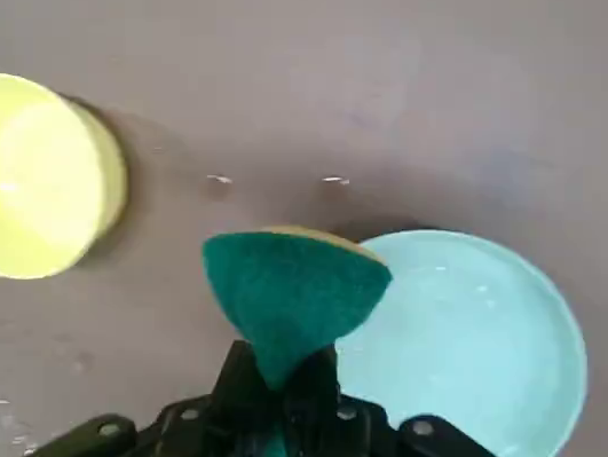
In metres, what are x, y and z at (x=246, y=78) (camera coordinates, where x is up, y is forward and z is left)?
(0.090, 0.266, 0.034)

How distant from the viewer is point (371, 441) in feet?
0.325

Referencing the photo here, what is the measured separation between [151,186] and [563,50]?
0.256 metres

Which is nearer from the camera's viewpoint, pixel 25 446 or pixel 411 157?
pixel 411 157

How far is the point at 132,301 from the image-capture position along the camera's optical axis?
0.310 meters

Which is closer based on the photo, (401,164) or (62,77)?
(401,164)

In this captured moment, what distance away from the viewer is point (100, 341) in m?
0.320

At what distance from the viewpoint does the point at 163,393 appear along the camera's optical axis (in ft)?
1.050

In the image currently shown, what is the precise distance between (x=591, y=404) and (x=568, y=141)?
0.164m

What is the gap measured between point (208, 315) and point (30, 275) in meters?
0.109

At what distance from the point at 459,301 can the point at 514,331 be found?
3.8 cm

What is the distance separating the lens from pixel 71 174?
28.8 cm

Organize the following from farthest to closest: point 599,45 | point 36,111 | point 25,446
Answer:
1. point 25,446
2. point 36,111
3. point 599,45

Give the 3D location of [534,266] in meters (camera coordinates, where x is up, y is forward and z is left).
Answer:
(-0.023, 0.261, -0.137)

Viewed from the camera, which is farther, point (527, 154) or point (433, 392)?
point (433, 392)

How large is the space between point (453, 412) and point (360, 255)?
206 millimetres

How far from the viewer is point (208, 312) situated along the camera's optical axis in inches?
11.87

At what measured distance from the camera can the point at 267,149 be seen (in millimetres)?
273

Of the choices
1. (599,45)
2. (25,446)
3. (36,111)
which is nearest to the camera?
(599,45)

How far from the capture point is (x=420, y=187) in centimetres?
26.2

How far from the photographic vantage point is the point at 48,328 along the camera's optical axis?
1.067ft

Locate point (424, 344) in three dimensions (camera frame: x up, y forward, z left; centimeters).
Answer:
(-7.3, 28.0, -7.6)

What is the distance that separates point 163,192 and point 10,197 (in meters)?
0.104
